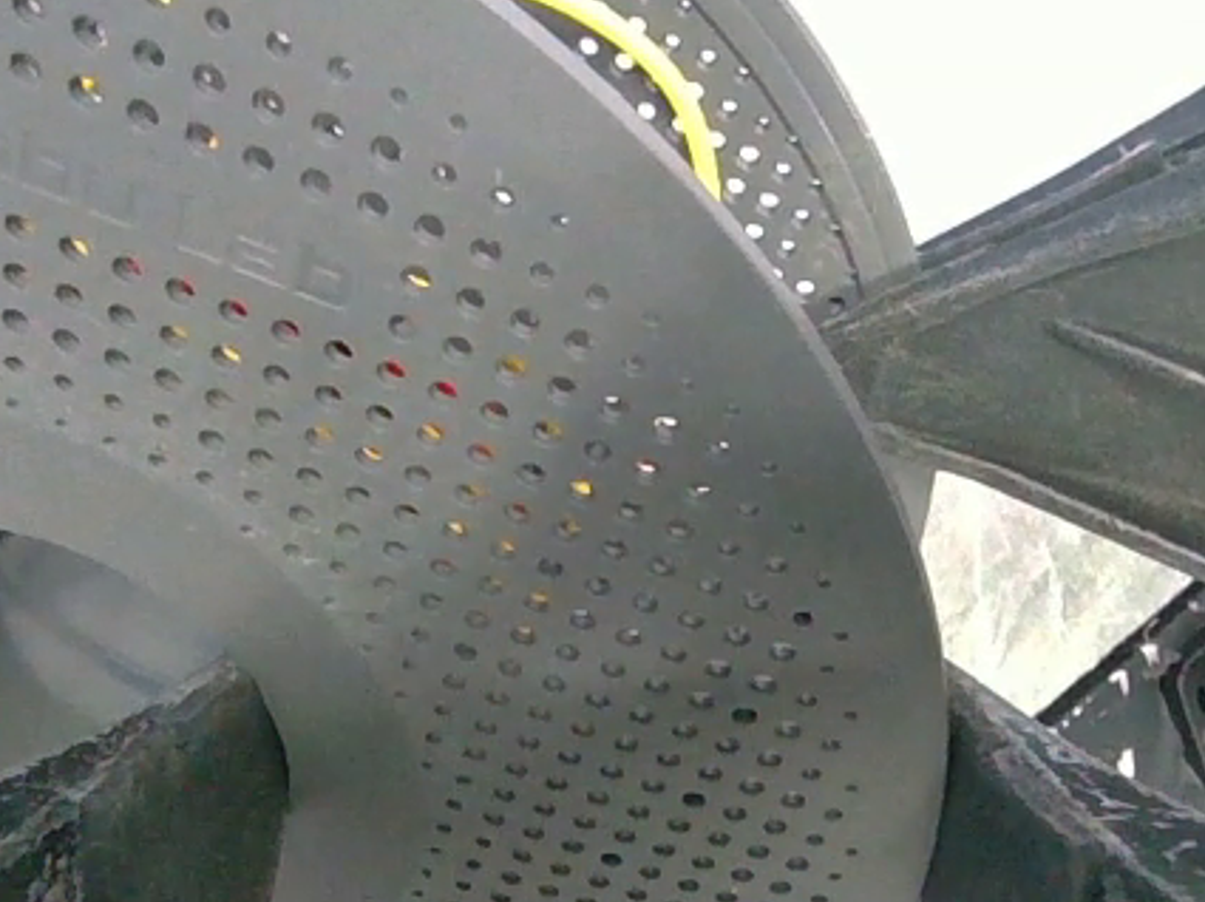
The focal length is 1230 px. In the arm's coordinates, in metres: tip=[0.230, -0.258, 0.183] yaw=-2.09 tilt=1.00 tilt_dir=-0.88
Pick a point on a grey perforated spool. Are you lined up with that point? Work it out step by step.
Grey perforated spool: pixel (89, 234)
Spot straight below the gripper: (607, 670)
Error right in the picture ~ -0.060 m
Error up in the picture ~ 0.039 m
Picture right, in the arm's axes = (cos(yaw), sin(yaw)) = (cos(-2.09), sin(-2.09)) = (-0.496, -0.868)
Picture up, in the arm's axes = (-sin(yaw), cos(yaw)) = (0.868, -0.496)
Move = error right * picture right + error up * picture up = -0.060 * (-0.496, -0.868) + 0.039 * (0.868, -0.496) = (0.064, 0.033) m
Target = tip + move = (0.230, -0.258) + (0.064, 0.033) = (0.294, -0.225) m
Length of the move = sqrt(0.064**2 + 0.033**2) = 0.072 m
Lined up (within 0.02 m)? 0.072 >= 0.02, so no
